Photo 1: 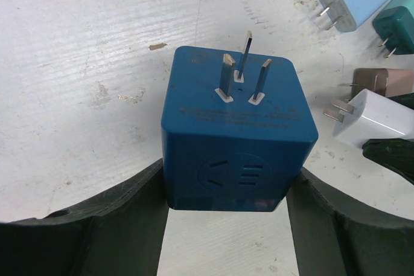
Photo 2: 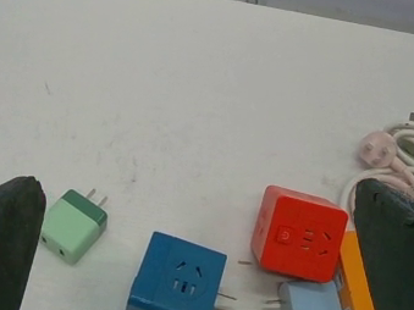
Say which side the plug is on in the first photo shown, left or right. right
